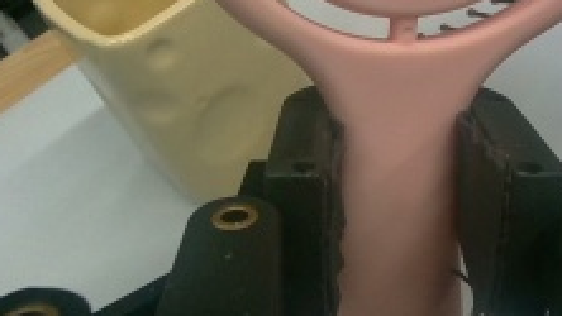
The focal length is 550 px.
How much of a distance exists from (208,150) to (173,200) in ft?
0.20

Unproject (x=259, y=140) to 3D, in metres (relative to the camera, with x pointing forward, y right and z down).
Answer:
(0.262, -0.009, -0.009)

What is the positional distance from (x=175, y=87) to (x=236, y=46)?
0.03 m

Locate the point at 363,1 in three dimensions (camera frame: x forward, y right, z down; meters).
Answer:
(0.072, 0.011, -0.021)

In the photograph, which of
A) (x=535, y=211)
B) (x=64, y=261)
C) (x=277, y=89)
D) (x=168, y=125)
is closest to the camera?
(x=535, y=211)

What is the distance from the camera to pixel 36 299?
0.07 meters

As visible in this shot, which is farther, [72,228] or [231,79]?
[72,228]

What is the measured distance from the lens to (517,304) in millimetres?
77

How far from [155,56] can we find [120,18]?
0.08 meters

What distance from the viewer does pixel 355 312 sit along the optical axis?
0.10 metres

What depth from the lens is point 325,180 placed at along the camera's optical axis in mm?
74

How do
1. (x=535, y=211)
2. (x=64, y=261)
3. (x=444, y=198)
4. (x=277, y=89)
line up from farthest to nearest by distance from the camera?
(x=64, y=261) > (x=277, y=89) > (x=444, y=198) > (x=535, y=211)

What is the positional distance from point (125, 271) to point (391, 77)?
0.747 feet

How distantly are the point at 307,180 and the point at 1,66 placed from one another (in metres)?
0.45

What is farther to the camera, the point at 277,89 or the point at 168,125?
the point at 277,89

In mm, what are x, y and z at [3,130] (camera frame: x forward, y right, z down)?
(371, -175, -19)

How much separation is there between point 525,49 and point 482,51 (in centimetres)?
24.7

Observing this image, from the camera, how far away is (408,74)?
75 millimetres

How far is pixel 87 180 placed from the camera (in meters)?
0.32

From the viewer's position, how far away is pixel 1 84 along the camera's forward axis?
43.7 centimetres

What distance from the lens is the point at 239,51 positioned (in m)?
0.23

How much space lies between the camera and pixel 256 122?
0.834 feet

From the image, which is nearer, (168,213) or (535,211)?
(535,211)
